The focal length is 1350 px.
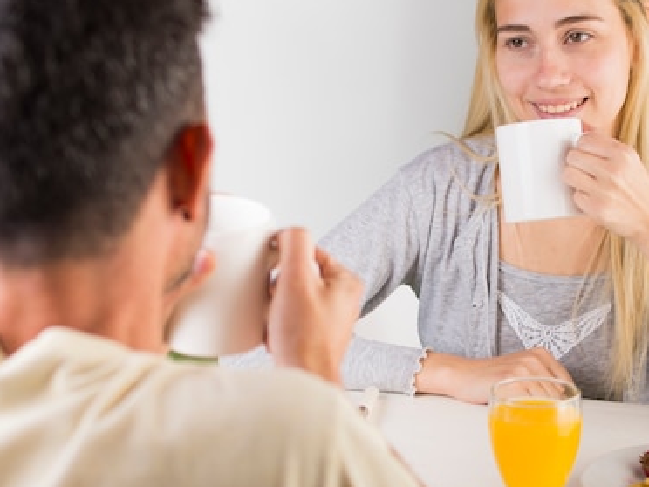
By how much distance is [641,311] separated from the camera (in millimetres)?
1665

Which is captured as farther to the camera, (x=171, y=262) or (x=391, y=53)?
(x=391, y=53)

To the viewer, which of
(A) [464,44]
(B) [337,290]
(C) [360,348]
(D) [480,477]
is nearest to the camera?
(B) [337,290]

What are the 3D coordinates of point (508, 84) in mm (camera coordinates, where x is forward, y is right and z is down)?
(1747, 238, -206)

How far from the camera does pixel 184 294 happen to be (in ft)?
3.34

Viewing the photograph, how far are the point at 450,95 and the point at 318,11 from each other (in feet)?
1.06

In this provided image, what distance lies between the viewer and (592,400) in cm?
153

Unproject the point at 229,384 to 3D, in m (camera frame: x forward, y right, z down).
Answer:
(0.72, -0.05, 0.08)

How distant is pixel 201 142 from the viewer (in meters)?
0.79

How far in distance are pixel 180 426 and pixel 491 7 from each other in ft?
3.96

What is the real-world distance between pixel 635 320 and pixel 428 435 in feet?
1.29

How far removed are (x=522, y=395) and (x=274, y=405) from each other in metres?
0.54

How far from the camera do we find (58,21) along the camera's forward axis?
2.32ft

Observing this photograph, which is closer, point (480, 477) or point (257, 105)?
point (480, 477)

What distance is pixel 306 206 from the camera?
2883 mm

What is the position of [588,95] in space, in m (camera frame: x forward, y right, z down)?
(1.68, 0.33, -0.19)

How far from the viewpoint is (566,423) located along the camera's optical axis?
117 centimetres

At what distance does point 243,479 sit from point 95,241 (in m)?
0.16

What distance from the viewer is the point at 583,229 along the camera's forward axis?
1.73 m

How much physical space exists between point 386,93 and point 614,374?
1249mm

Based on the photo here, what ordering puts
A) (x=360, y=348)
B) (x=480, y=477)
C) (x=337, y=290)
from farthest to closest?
(x=360, y=348), (x=480, y=477), (x=337, y=290)

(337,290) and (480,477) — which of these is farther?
(480,477)

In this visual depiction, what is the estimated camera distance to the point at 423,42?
2742 millimetres
